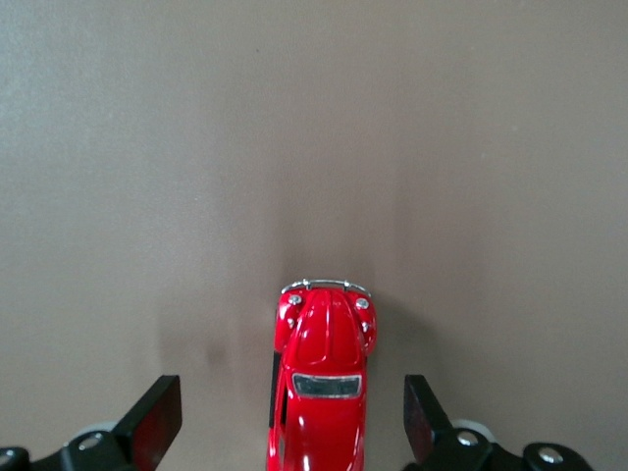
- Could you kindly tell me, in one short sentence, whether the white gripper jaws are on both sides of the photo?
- There are gripper jaws on both sides, but they are mostly black rather than white.
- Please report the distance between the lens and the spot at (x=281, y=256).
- approx. 19.0 cm
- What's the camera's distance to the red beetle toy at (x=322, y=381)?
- approx. 16.8 cm
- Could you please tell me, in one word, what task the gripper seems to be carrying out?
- Grasping
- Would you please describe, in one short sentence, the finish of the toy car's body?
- The toy car's body has a smooth, glossy finish with bright reflections.
